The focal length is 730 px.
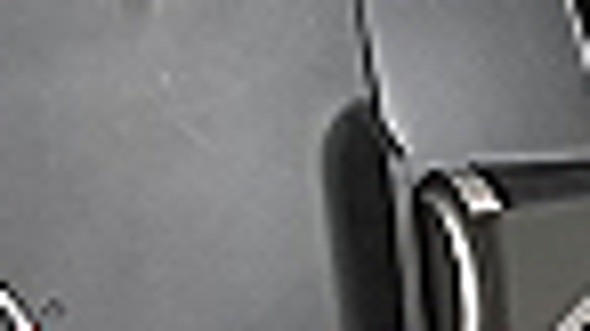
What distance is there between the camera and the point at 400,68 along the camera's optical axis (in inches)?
19.55

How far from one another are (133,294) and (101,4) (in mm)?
166

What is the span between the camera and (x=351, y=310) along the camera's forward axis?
0.406 m

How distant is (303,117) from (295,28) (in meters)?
0.058

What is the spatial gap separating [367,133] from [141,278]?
14.7cm

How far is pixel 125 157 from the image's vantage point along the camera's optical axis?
0.425 meters

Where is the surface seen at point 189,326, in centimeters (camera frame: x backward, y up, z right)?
(-40.4, -8.5, -5.3)

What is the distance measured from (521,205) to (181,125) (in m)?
0.197

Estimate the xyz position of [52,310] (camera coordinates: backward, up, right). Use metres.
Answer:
(-0.401, -0.074, -0.119)

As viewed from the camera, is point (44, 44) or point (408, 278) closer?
point (408, 278)

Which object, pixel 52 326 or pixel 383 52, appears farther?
pixel 383 52

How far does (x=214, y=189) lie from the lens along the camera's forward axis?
0.424m

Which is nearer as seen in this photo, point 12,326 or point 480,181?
point 480,181

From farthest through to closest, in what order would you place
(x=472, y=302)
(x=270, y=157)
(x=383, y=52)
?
(x=383, y=52) → (x=270, y=157) → (x=472, y=302)

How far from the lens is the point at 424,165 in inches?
18.64

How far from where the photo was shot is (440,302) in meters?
0.361

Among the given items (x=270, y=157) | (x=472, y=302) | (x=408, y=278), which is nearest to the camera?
(x=472, y=302)

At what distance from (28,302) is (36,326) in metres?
0.013

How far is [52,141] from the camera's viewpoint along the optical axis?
423 mm

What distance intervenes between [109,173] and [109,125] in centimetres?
2.7

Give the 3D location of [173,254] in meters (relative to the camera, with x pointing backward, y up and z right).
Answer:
(-0.413, -0.048, -0.063)

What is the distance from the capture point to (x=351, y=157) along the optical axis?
0.430 m

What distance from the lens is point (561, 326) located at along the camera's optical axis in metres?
0.305
